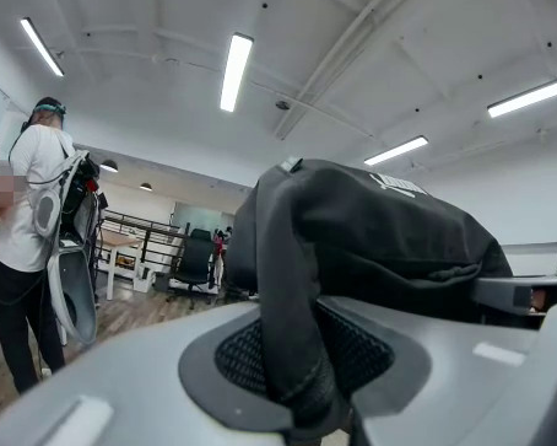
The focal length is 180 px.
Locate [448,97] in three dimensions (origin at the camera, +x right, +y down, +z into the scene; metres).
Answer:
(2.337, -1.717, 1.601)

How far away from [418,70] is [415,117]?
2.945 ft

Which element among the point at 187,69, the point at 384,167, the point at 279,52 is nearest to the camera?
the point at 279,52

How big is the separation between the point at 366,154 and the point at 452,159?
1.831m

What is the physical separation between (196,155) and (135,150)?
1.151 metres

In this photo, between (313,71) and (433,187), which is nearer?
(313,71)

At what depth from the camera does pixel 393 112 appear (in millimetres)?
2375

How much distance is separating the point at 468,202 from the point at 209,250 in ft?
15.656

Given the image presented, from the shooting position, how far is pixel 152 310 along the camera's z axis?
211.5 cm

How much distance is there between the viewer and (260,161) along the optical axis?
3653mm

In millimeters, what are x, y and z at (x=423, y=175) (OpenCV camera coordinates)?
(3224, -1025, 3301)

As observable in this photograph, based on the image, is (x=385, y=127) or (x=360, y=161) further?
(x=360, y=161)

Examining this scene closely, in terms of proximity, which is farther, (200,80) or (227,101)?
(200,80)

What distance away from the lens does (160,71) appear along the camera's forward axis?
2436mm

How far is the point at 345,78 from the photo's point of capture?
75.80 inches

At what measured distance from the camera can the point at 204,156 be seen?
326.3 cm

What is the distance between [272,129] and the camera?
3.701 meters

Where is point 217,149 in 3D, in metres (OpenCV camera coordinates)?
(-1.190, -1.396, 3.350)

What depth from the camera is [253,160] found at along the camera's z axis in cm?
359.8

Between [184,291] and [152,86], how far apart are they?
12.891ft

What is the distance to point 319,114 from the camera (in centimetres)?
294.8

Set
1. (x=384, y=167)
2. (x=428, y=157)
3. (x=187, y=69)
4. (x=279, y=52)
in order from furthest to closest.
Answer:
(x=384, y=167) > (x=428, y=157) > (x=187, y=69) > (x=279, y=52)

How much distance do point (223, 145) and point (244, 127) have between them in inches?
23.89
